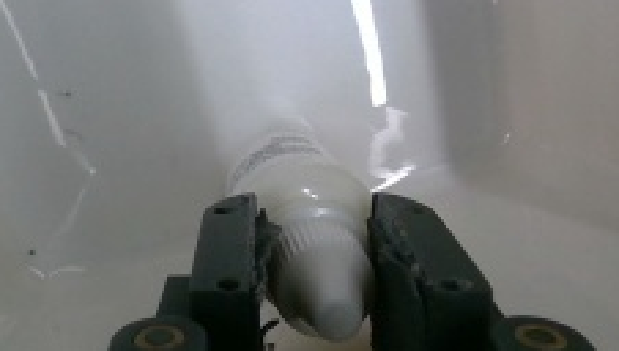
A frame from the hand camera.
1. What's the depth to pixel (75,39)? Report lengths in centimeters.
15.8 centimeters.
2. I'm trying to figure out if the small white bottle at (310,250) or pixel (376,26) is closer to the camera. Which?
The small white bottle at (310,250).
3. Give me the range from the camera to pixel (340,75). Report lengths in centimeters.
17.3 centimeters.
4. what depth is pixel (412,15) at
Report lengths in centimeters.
17.2 centimeters.
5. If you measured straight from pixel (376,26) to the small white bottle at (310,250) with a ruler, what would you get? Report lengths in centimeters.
9.3 centimeters.
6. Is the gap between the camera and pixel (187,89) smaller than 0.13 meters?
No.
